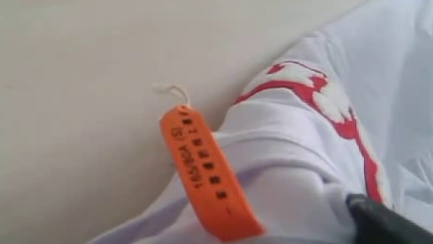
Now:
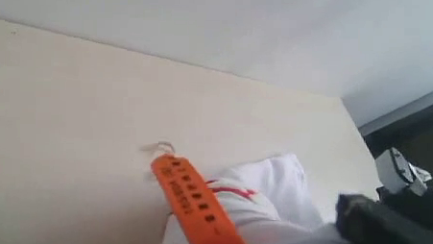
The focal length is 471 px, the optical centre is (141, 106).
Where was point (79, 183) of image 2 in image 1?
[171, 49]
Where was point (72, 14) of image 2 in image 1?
out of view
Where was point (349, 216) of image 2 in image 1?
on the gripper
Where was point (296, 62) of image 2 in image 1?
out of view
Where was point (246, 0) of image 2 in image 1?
out of view
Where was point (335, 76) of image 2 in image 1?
out of view
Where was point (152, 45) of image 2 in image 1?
out of view
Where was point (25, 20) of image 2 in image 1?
out of view
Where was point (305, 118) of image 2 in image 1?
out of view
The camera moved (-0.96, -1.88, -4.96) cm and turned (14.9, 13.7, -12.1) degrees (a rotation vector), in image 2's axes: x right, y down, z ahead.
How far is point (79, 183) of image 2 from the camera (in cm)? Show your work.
Same point in image 1: (171, 49)
Lens distortion: small
With the camera's turn undone = (171, 49) rotated by (-14.9, -13.7, 12.1) degrees = (56, 167)
Parallax in x = 56 - 79 = -23 px
Pixels from centre = 56 - 141 = -85 px
Depth = (focal length * move right - pixels from centre * move ahead) / parallax = (471 * (-0.96) - (-85) * (-4.96)) / (-23) = (-452.16 - 421.6) / (-23) = -873.76 / (-23) = 38.0 cm
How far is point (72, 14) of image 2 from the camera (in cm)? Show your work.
Same point in image 1: out of view, so can't triangulate
Depth by eye: about 44.6 cm
